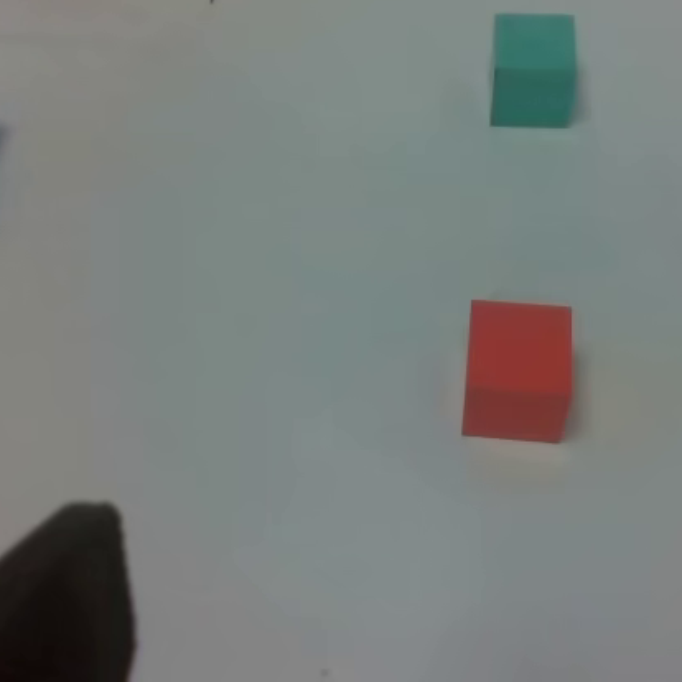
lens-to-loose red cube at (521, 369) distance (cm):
37.7
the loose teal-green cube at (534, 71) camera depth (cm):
49.4
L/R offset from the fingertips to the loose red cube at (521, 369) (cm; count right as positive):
+4.6
